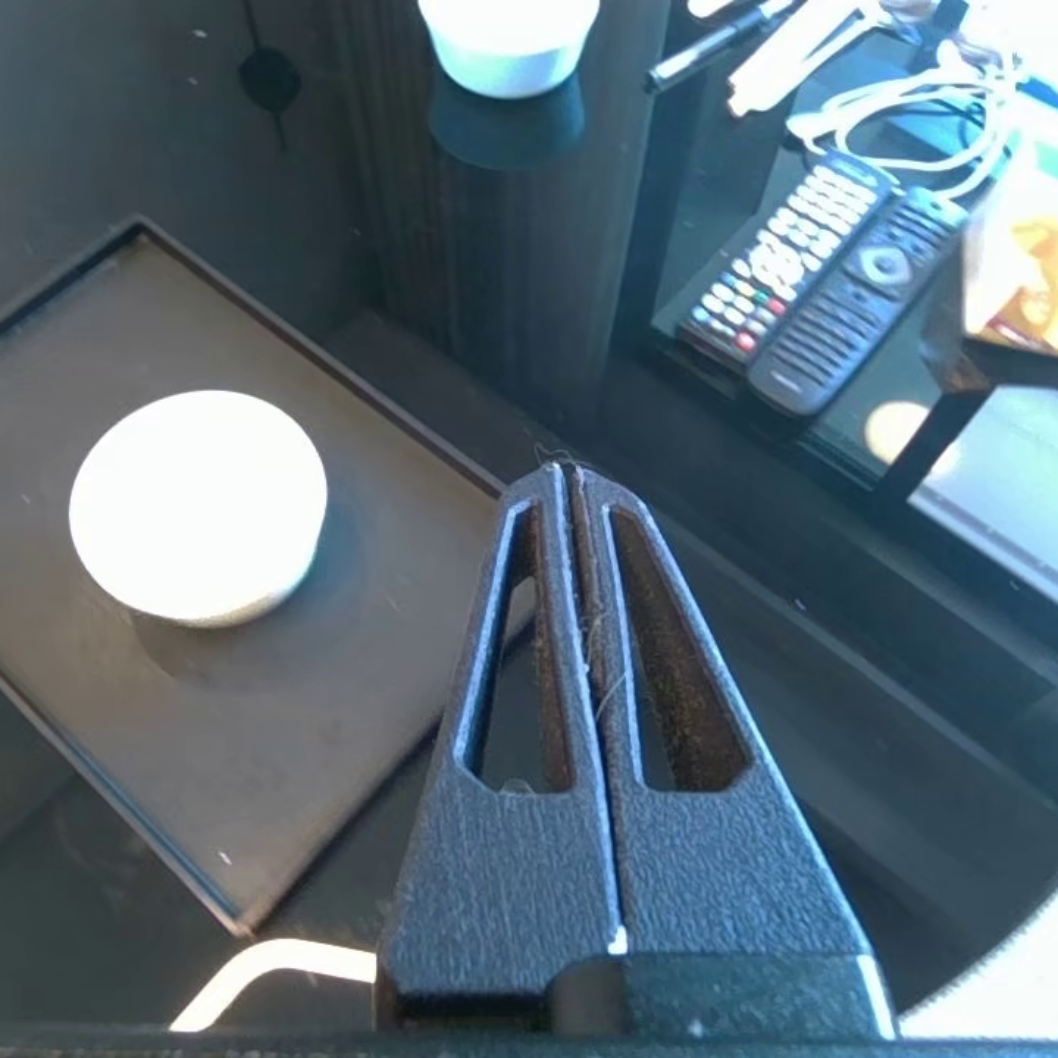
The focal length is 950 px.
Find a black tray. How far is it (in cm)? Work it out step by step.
Position in the image: (238, 729)
Edges: (16, 701), (354, 378)
Apparent size = √((354 - 16)² + (701 - 378)²) = 468 px
True size ≈ 24.4 cm
Depth = focal length · true size / apparent size = 950 · 24.4 / 468 = 49.5 cm
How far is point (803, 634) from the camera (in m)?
0.483
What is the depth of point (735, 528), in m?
0.511
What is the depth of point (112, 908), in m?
0.424
